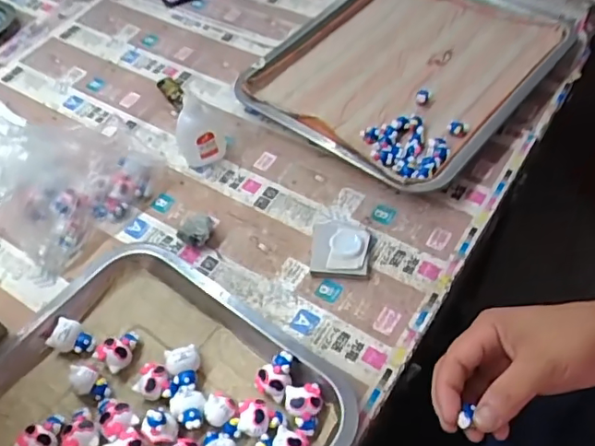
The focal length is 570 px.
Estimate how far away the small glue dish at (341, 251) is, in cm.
50.8
